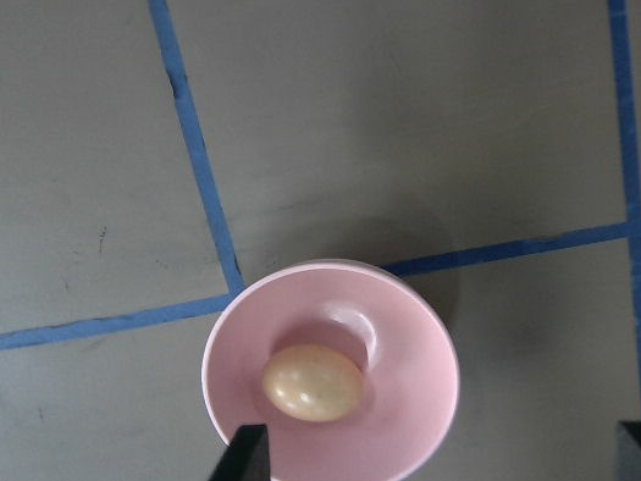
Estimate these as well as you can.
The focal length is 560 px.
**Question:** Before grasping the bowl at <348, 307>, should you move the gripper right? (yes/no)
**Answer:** no

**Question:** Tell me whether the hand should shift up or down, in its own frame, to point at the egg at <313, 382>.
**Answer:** down

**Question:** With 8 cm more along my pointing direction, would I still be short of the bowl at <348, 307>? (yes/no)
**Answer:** yes

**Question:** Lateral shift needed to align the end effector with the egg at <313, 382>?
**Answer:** left 5.9 cm

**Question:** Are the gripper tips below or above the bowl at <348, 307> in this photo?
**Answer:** below

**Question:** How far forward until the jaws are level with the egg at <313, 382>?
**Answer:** 16.3 cm

